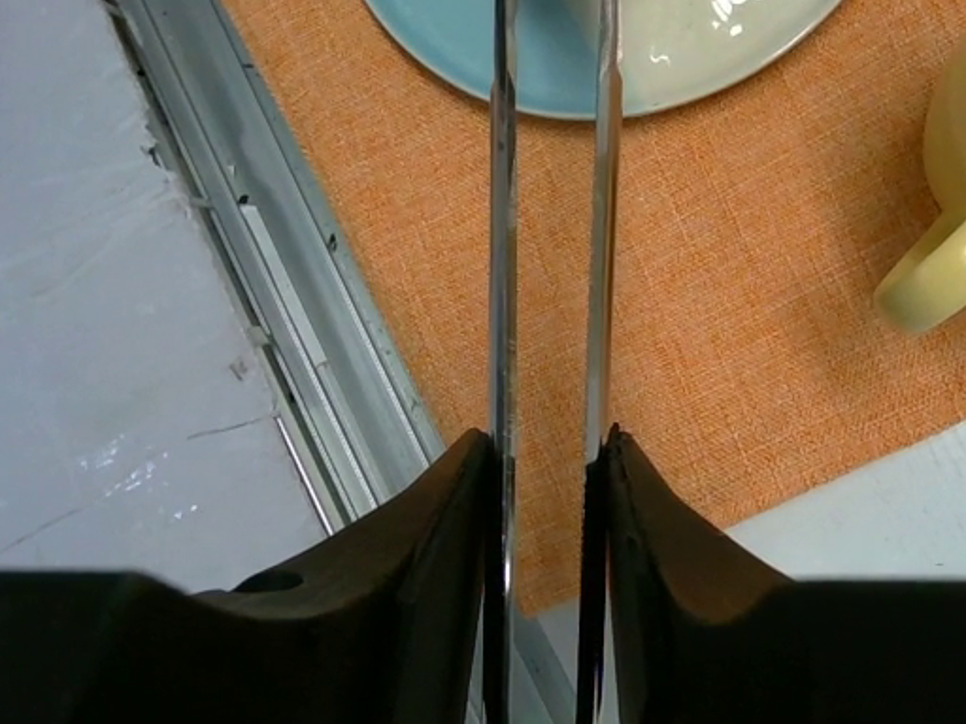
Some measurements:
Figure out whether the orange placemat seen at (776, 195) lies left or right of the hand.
Right
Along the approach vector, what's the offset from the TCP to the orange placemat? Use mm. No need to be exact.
About 125 mm
